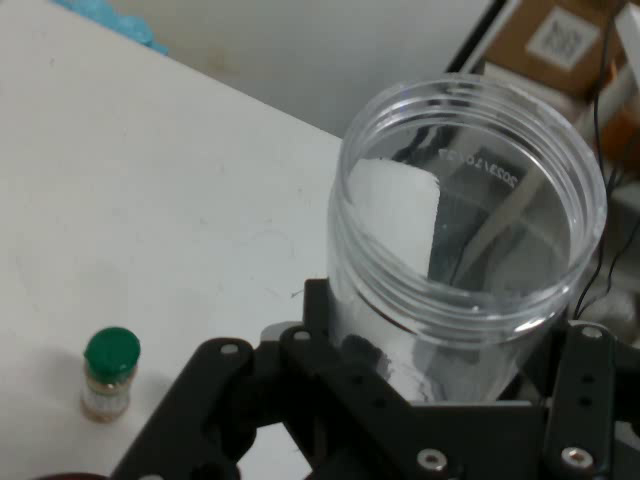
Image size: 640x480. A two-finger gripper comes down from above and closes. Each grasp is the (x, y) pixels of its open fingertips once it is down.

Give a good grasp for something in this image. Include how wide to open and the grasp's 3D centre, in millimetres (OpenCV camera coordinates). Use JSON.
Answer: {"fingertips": [[67, 363], [150, 372]], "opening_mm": 59, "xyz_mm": [-157, 96, 453]}

